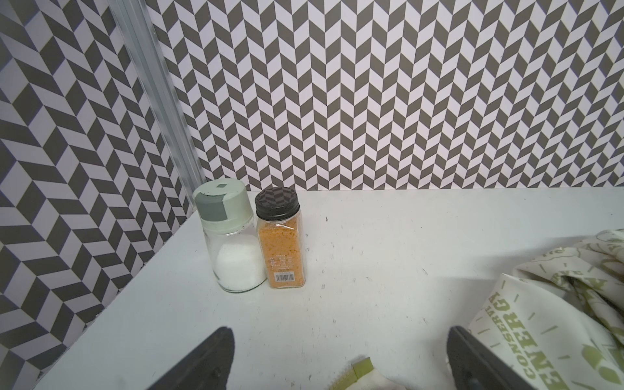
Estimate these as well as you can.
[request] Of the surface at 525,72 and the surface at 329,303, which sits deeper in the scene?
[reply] surface at 525,72
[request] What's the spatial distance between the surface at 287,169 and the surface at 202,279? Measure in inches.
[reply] 10.7
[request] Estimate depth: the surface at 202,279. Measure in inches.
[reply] 11.2
